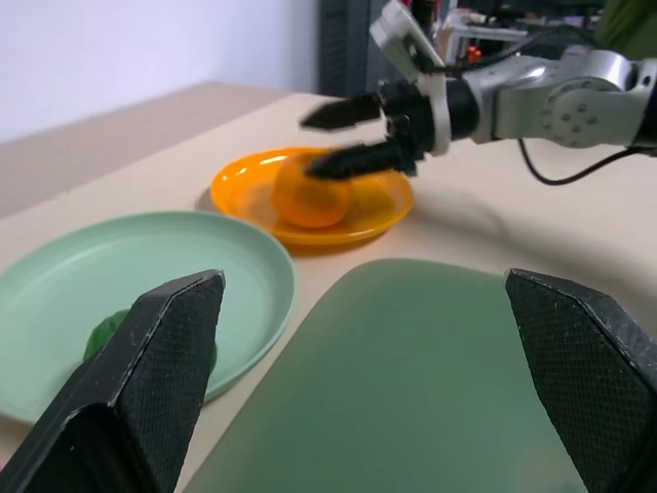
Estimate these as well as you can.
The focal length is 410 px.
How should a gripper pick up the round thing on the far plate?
Close the fingers gently around its sides so it doesn't get squashed or roll away.
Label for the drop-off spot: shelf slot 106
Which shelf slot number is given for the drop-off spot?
Slot 106
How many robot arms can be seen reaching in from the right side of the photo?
There is one robot arm reaching in from the right.
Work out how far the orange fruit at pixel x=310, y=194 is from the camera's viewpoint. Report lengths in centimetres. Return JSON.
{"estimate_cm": 34.6}
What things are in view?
Two plates, a round orange object, a green object, a robot arm, black gripper fingers, a table and a large green surface
